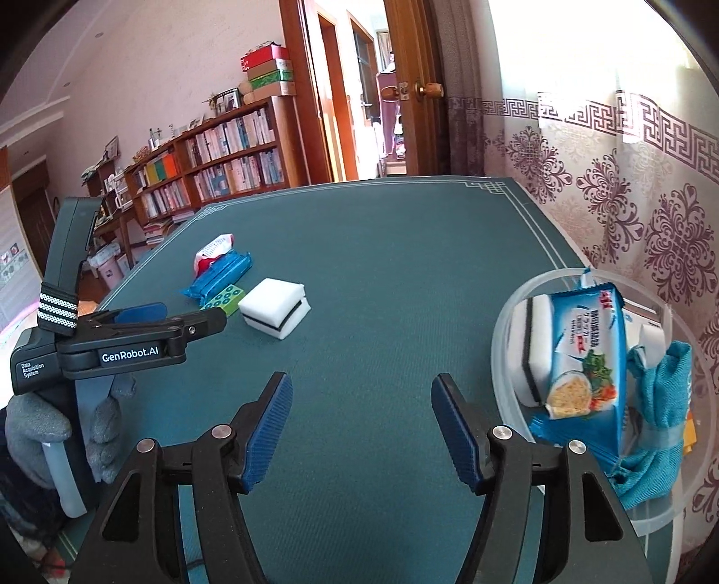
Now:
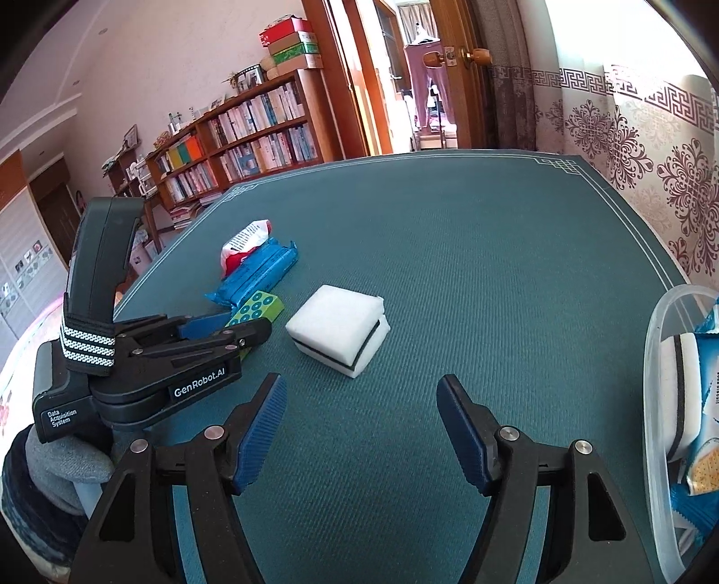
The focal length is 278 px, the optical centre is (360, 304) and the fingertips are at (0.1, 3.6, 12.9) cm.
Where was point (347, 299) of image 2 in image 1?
[279, 284]
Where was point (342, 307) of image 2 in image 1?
[275, 288]
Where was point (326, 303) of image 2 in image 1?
[265, 287]
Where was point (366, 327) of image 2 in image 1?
[290, 303]
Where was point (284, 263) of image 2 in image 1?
[241, 267]
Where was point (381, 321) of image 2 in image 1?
[303, 302]
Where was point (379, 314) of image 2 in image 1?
[300, 296]
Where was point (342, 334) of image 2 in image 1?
[273, 305]
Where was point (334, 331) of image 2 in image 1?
[268, 304]
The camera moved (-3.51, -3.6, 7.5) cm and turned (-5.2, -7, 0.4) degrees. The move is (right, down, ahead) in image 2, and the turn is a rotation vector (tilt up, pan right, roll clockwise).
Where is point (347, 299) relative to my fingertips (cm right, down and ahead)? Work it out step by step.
In image 1: (279, 284)
Lens distortion: small
Without the rotation = (279, 284) rotated by (5.2, 7, -0.4) degrees = (314, 260)
Parallax in y = 260 - 299 = -39 px
Pixels from centre = 260 - 304 = -44 px
Depth = (focal length * move down - pixels from centre * move ahead) / parallax = (278 * (-3.6) - (-44) * 7.5) / (-39) = (-1000.8 - (-330)) / (-39) = -670.8 / (-39) = 17.2 cm
Right of the camera = (x - centre x) * depth / focal length = (347 - 360) * 17.2 / 278 = -0.8 cm
Down from the camera = (y - centre y) * depth / focal length = (299 - 304) * 17.2 / 278 = -0.3 cm
From the fingertips = (right, down, depth) - fingertips = (-0.8, -0.3, 17.2) - (0.1, 3.6, 12.9) = (-0.9, -3.9, 4.3) cm
Between the fingers? no
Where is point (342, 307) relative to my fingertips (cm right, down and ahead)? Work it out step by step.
In image 1: (275, 288)
Lens distortion: small
Without the rotation = (275, 288) rotated by (5.2, 7, -0.4) degrees = (310, 264)
Parallax in y = 264 - 307 = -43 px
Pixels from centre = 264 - 304 = -40 px
Depth = (focal length * move down - pixels from centre * move ahead) / parallax = (278 * (-3.6) - (-40) * 7.5) / (-43) = (-1000.8 - (-300)) / (-43) = -700.8 / (-43) = 16.3 cm
Right of the camera = (x - centre x) * depth / focal length = (342 - 360) * 16.3 / 278 = -1.1 cm
Down from the camera = (y - centre y) * depth / focal length = (307 - 304) * 16.3 / 278 = 0.2 cm
From the fingertips = (right, down, depth) - fingertips = (-1.1, 0.2, 16.3) - (0.1, 3.6, 12.9) = (-1.2, -3.4, 3.4) cm
Between the fingers? no
